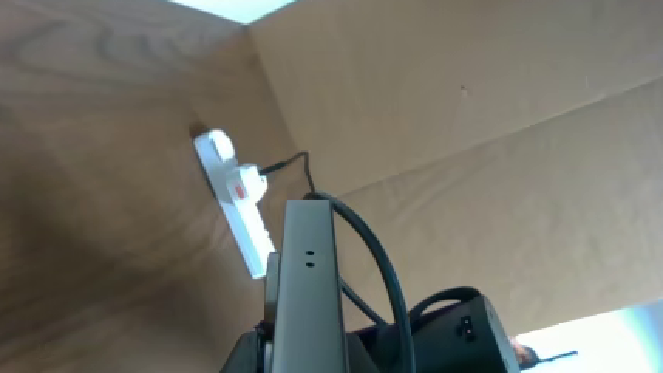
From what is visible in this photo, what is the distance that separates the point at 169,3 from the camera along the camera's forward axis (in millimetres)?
738

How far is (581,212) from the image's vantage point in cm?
98.9

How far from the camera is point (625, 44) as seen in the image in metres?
0.912

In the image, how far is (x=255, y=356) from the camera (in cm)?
8.3

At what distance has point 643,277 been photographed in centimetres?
98.5

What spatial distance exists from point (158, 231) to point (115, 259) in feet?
0.255

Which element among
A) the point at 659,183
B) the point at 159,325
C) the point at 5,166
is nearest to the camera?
the point at 5,166

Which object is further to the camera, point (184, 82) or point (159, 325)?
point (184, 82)

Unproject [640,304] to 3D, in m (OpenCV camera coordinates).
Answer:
(0.603, 0.229, 0.994)

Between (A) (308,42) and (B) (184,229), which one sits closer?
(B) (184,229)

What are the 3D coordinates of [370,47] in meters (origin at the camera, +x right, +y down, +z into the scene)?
(0.077, -0.280, 1.012)

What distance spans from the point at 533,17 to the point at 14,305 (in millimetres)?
931

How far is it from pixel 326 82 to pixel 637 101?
584 millimetres

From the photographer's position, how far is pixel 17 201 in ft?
1.195

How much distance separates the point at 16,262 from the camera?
34.6 cm

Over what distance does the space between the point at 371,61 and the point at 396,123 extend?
135mm

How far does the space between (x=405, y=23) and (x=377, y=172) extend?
11.88 inches

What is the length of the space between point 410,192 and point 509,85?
0.929ft

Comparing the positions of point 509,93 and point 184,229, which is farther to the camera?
point 509,93

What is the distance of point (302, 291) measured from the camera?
9.6 cm

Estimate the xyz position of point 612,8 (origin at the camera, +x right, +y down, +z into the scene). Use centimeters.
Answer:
(50.2, -31.8, 90.4)

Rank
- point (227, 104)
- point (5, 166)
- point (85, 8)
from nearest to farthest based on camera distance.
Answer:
point (5, 166)
point (85, 8)
point (227, 104)

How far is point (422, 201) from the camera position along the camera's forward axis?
1049 millimetres
